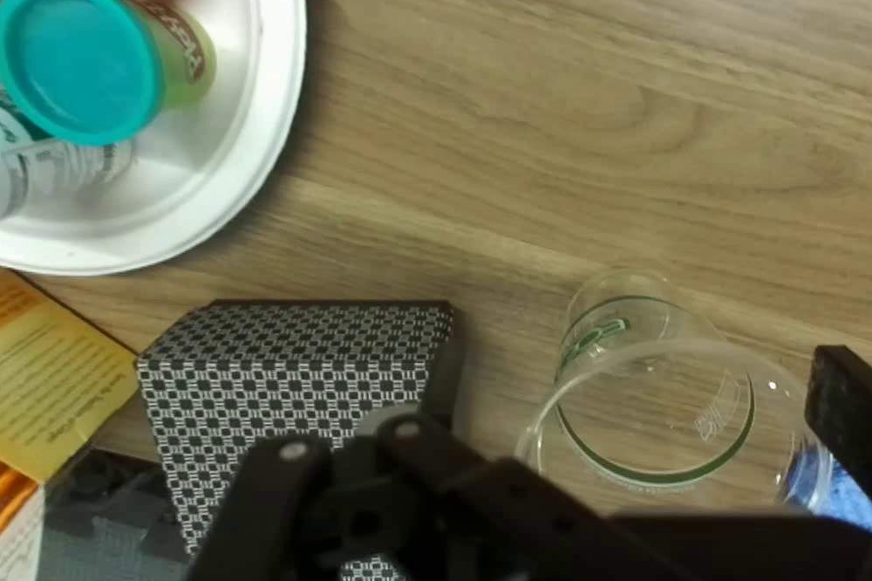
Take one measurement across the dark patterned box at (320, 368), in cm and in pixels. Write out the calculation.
True span ≈ 12.7 cm
Edge pixels: (159, 448), (450, 305)
Span in pixels = √((450 - 159)² + (448 - 305)²) = 324 px
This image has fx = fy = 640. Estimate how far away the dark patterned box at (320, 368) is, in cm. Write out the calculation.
Distance = focal length × true span / span in pixels = 640 × 12.7 / 324 = 25.1 cm
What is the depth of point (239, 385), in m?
0.239
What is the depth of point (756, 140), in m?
0.261
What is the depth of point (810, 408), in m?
0.159
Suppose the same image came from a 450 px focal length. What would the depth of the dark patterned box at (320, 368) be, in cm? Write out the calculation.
Distance = focal length × true span / span in pixels = 450 × 12.7 / 324 = 17.6 cm
